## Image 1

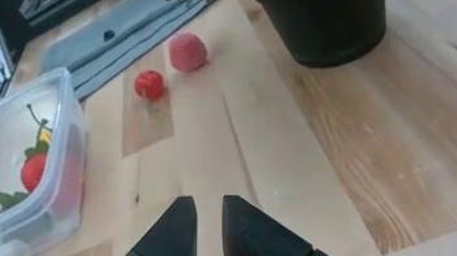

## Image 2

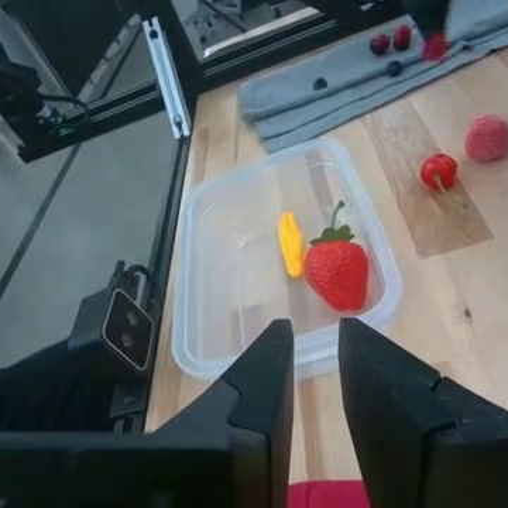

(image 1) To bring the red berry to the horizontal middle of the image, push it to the right.
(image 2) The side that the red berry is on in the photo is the right.
